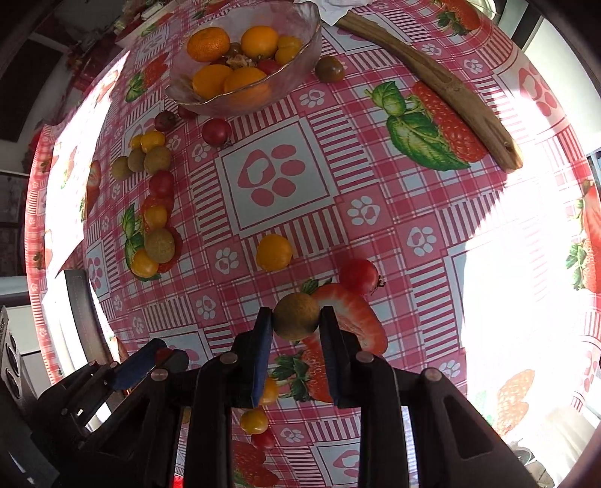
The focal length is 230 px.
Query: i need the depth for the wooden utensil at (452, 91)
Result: 10.7 centimeters
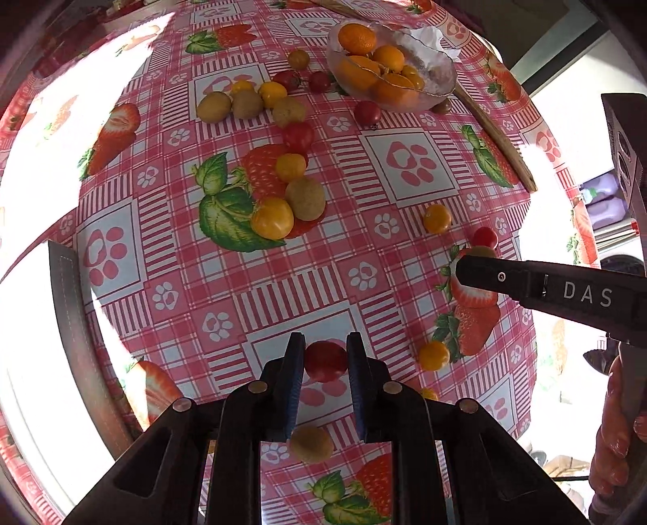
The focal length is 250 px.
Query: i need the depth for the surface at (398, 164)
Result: 17.9 centimeters
